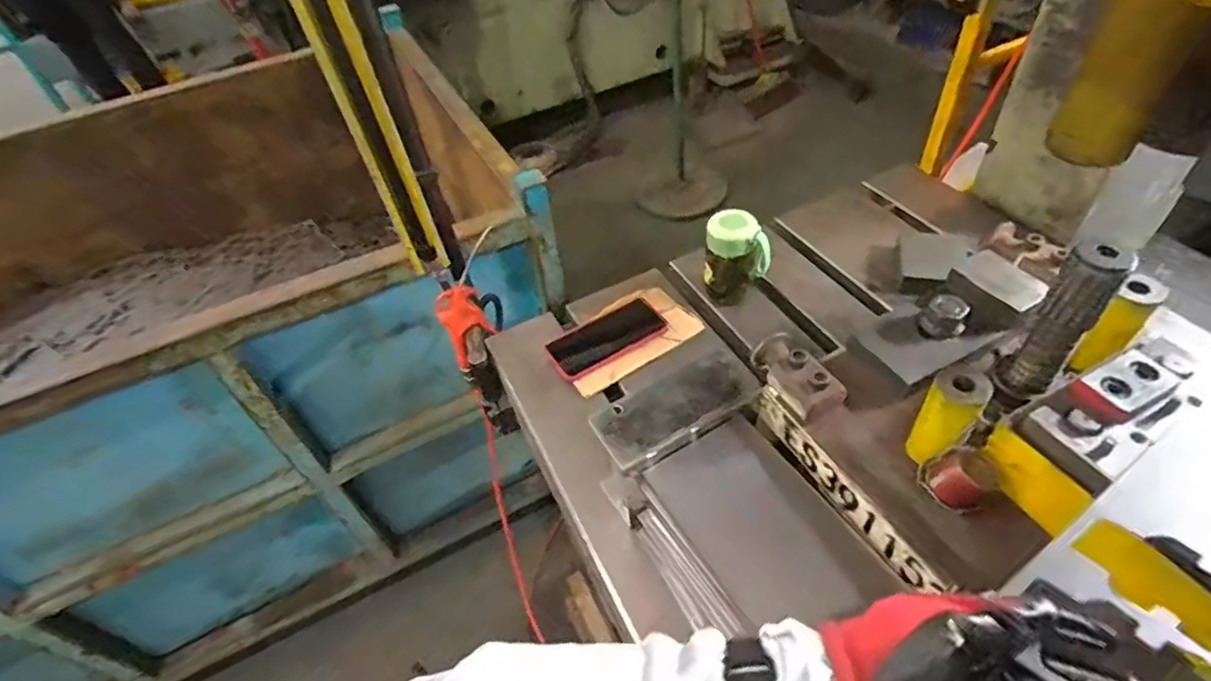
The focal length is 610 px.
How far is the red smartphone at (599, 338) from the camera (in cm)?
83.4
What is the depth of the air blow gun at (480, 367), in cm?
90.4
